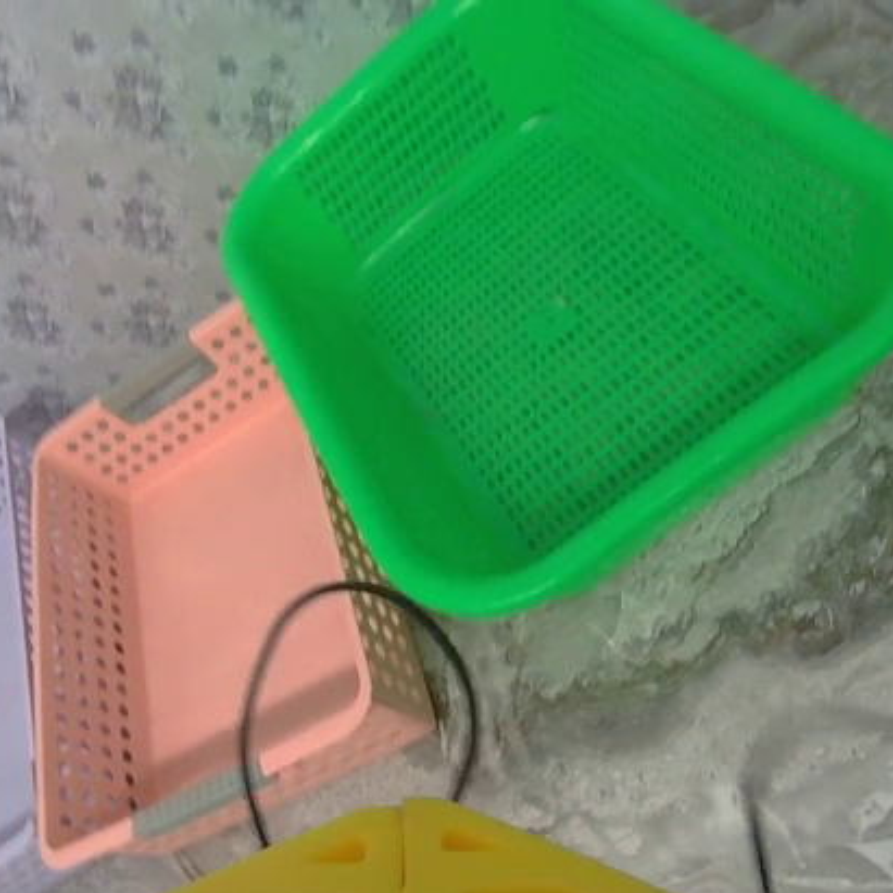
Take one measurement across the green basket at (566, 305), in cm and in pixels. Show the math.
Physical span ≈ 26.4 cm
Opposite edges: (316, 442), (800, 85)
Span in the image = √((800 − 316)² + (442 − 85)²) = 601 px
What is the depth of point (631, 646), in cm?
40.2
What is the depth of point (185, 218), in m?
0.602
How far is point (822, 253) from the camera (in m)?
0.379
